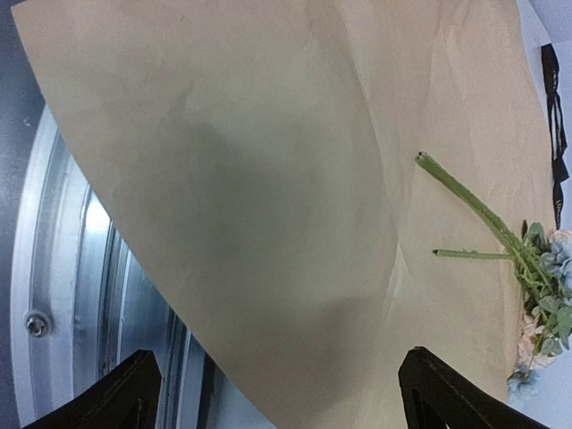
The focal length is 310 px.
Taking depth into account, the point at (475, 327) and the point at (96, 409) are 12.5 in apart.
The point at (475, 327) is farther from the camera than the point at (315, 149) by 3.8 in.
The camera is separated from the point at (96, 409) by 2.3 in.
From where the picture was taken, the point at (116, 352) is about 4.1 in away.
The point at (256, 355) sits 5.7 in from the camera.
